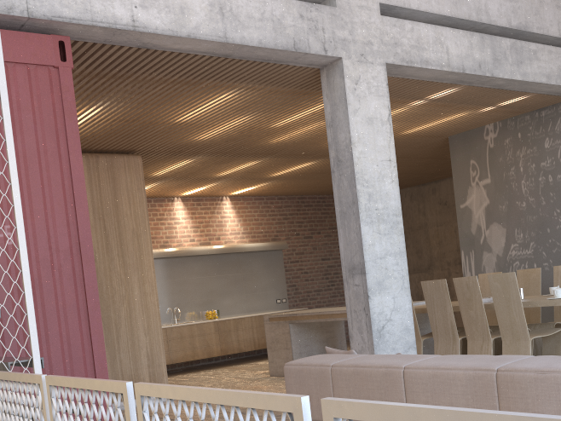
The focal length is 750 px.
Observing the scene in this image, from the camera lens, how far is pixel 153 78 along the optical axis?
696 cm

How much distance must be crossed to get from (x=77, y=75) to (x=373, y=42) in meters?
2.65

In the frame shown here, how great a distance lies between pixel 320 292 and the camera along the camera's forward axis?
16.2 metres

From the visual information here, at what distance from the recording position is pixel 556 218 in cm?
973

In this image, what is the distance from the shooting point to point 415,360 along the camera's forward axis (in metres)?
3.93

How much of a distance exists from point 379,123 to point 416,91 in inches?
60.9

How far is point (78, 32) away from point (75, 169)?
1.01 meters

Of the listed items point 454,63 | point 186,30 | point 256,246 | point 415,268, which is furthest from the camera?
point 415,268

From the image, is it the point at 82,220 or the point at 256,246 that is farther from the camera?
the point at 256,246

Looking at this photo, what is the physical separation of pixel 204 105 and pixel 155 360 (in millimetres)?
3469

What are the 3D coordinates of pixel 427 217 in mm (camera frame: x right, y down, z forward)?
(3252, 161, 16494)

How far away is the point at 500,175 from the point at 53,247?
703 centimetres

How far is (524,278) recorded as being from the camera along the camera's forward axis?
8.89 m

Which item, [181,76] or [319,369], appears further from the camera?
[181,76]

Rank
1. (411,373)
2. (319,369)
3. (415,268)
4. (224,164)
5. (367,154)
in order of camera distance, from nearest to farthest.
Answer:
(411,373) → (319,369) → (367,154) → (224,164) → (415,268)

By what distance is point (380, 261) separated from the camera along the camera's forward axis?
678 cm

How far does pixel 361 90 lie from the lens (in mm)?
6938

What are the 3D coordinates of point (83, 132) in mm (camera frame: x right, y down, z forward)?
(-2196, -849, 8678)

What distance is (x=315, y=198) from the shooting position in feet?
54.2

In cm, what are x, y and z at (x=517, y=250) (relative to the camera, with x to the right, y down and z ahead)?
(329, 55, 1023)

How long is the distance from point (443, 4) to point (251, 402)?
21.9 feet

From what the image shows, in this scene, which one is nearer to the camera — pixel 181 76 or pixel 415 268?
pixel 181 76

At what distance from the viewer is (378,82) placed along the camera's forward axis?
708cm
